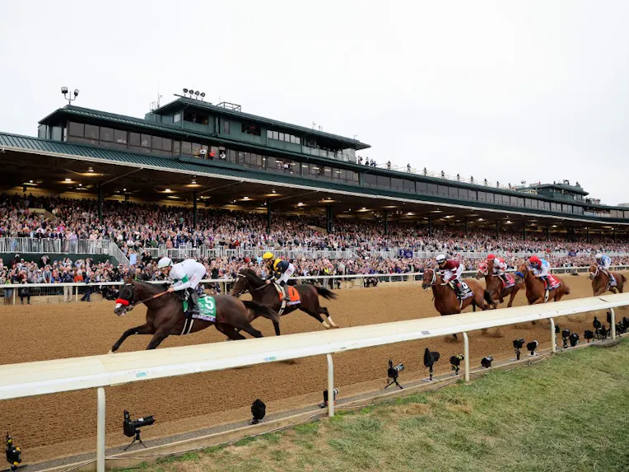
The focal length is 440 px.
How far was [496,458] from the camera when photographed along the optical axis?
407cm

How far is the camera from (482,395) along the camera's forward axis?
5502 mm

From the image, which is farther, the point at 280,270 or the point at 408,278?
the point at 408,278

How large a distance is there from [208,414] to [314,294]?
5.49m

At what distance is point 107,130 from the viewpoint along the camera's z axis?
25024 millimetres

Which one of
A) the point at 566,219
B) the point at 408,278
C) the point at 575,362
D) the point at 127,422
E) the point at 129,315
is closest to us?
the point at 127,422

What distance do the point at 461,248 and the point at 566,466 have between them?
113 ft

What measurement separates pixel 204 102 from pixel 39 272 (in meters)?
19.6

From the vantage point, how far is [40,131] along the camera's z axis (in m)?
27.0

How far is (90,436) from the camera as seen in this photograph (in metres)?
4.50

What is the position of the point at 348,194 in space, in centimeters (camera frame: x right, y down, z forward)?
(218, -264, 2817)

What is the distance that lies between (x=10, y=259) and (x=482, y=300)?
15.9 meters

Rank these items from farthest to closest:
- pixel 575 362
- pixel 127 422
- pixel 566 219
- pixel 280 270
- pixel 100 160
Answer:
pixel 566 219
pixel 100 160
pixel 280 270
pixel 575 362
pixel 127 422

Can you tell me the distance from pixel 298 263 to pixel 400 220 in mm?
25328

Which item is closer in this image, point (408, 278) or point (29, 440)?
point (29, 440)

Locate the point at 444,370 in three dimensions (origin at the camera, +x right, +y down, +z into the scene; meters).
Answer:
(2.09, 2.17, 7.14)

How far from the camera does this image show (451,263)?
9978 mm

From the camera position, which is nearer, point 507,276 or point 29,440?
point 29,440

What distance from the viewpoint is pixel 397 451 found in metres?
4.04

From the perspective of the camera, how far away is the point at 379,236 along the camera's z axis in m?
34.2

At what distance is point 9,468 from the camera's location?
3.41 metres

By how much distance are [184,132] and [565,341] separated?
25205 mm

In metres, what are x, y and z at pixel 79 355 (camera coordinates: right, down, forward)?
(-4.21, 2.13, 7.74)
